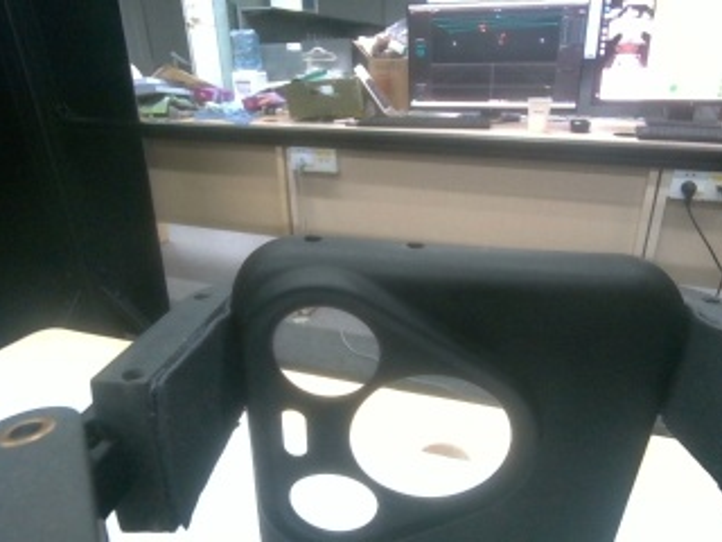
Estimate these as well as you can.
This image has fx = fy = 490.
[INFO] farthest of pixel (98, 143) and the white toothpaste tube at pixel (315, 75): Not in view
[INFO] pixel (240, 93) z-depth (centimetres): 223.1
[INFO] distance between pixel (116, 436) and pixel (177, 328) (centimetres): 1.8
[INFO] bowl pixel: Bowl not visible
